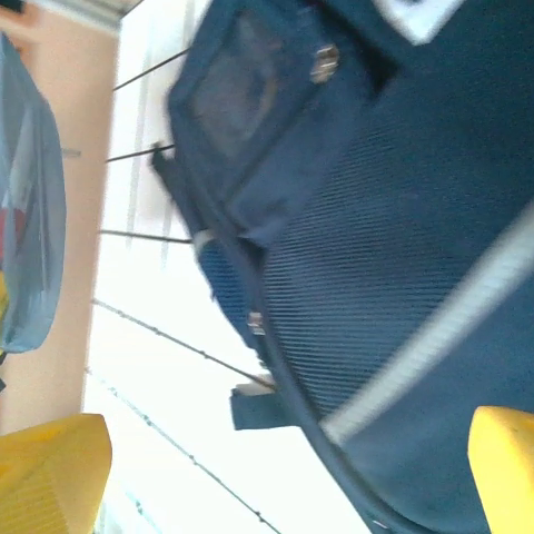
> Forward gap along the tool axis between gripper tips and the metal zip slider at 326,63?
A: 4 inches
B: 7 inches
B
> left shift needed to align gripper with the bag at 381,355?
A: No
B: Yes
A
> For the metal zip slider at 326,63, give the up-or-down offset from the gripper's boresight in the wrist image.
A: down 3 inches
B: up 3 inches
B
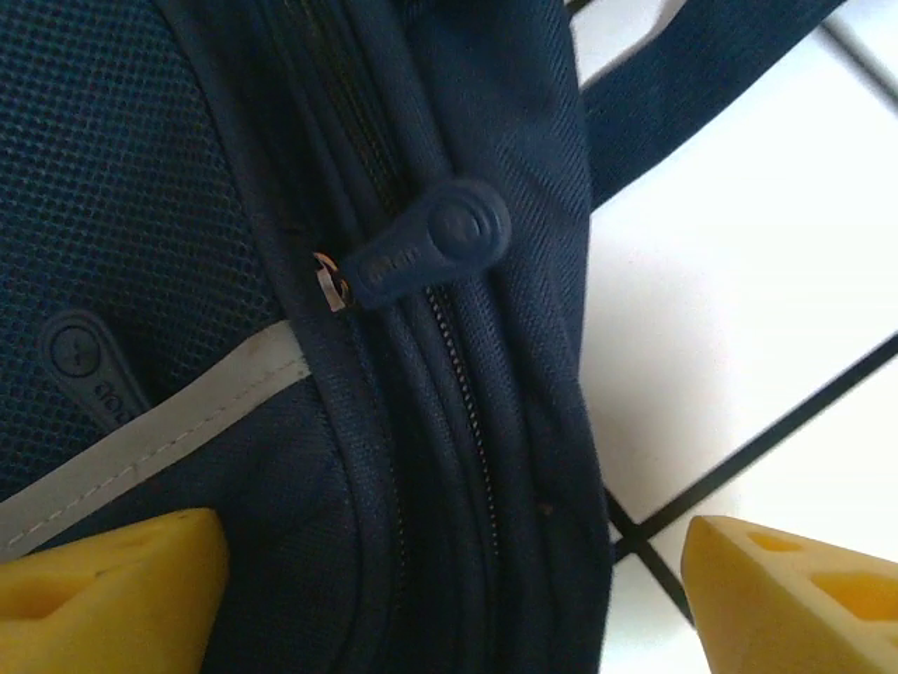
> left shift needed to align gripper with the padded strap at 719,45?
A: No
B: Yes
A
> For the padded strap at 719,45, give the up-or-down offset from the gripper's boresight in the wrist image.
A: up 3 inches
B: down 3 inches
A
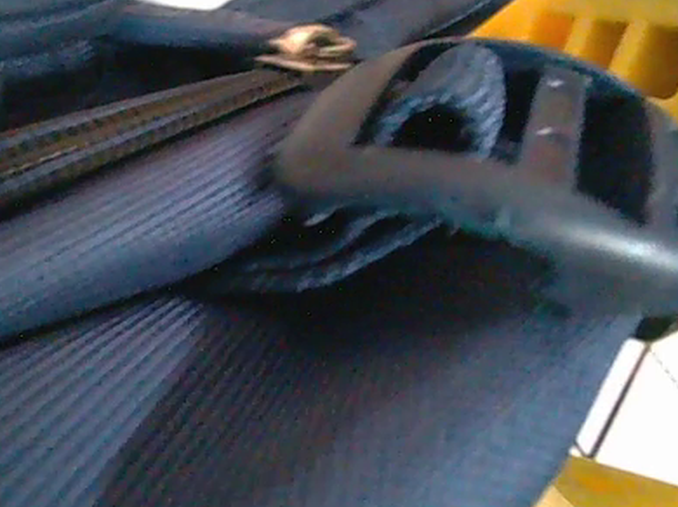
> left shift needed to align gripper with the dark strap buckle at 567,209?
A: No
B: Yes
A
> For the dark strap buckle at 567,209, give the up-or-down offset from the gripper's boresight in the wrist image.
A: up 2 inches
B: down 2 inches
A
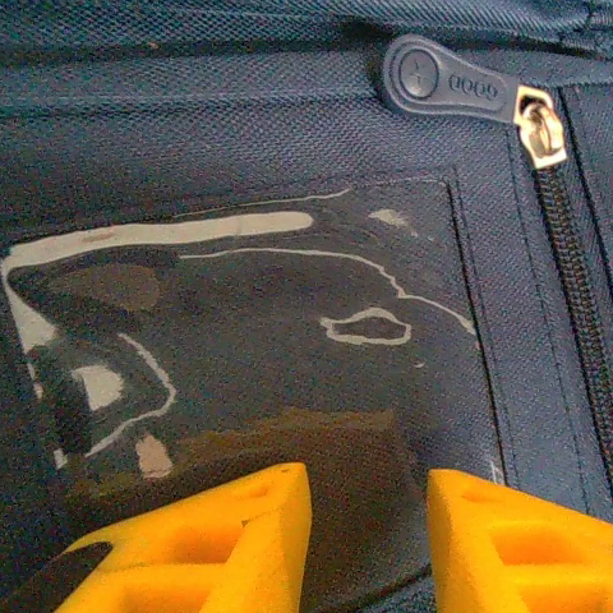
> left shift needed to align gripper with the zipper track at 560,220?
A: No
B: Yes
A
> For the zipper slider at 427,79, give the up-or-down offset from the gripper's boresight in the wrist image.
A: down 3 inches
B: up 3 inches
B
